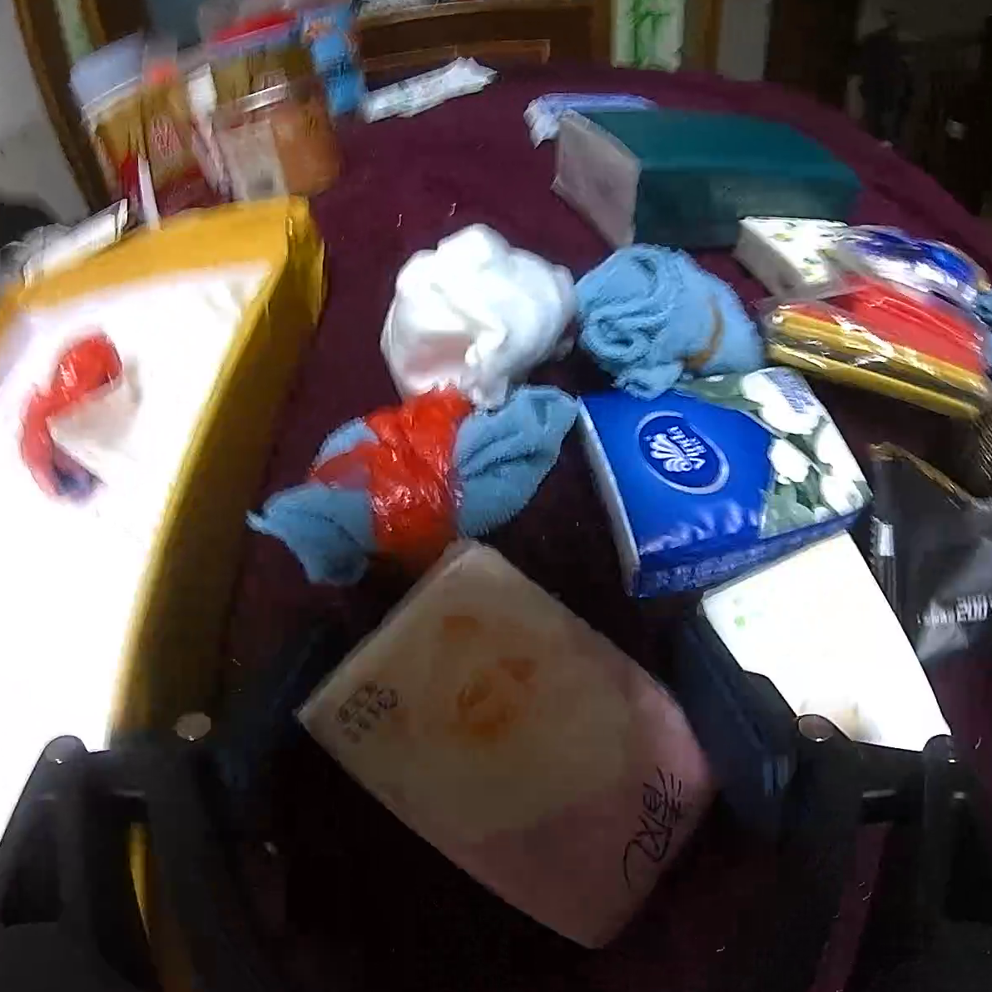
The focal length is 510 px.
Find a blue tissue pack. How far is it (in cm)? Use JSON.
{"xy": [719, 477], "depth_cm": 11.9}
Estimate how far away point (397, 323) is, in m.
0.121
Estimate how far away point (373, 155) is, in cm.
31.7
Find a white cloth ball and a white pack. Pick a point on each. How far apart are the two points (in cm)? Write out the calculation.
White cloth ball: at (478, 310), depth ≈ 11.5 cm
White pack: at (819, 643), depth ≈ 9.8 cm
Offset in the image plane ≈ 11.1 cm
Depth offset = 11.5 - 9.8 = 1.7 cm
Distance = √(offset in the image plane² + depth offset²) = √(11.1² + 1.7²) = 11.2 cm
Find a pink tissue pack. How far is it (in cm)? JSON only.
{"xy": [511, 743], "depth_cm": 8.5}
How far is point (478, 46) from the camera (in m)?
0.799
